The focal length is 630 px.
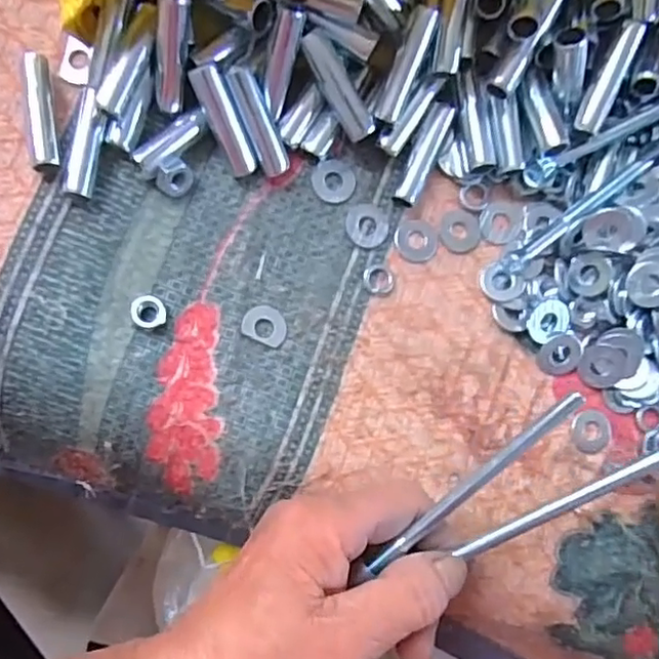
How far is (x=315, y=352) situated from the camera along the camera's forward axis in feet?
0.861

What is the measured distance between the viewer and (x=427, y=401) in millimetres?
271

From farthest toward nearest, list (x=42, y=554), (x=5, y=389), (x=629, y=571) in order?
1. (x=42, y=554)
2. (x=629, y=571)
3. (x=5, y=389)

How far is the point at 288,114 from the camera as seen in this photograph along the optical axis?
0.871ft

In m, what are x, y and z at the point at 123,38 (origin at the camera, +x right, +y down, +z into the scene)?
(-0.078, -0.108, 0.240)

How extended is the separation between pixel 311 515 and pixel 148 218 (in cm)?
13.4

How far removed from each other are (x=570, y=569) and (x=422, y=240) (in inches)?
5.95

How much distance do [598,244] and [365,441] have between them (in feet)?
0.426

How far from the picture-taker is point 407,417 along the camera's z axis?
0.264 metres

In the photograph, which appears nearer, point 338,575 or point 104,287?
point 338,575

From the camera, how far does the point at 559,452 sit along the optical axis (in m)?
0.282

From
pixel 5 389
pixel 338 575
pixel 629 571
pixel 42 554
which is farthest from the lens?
pixel 42 554

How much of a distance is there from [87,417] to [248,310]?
0.256ft

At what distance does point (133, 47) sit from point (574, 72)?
170mm

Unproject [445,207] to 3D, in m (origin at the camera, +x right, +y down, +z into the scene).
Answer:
(0.049, -0.052, 0.289)

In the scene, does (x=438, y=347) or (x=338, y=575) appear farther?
(x=438, y=347)

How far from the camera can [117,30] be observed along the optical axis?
0.239 meters

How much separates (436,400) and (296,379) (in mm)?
61

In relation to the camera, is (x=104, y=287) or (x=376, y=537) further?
(x=104, y=287)

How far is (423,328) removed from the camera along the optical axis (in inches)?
10.93

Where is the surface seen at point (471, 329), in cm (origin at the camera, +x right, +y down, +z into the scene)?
(6.1, 0.1, 28.2)

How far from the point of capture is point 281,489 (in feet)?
0.842

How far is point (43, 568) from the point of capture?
2.218ft
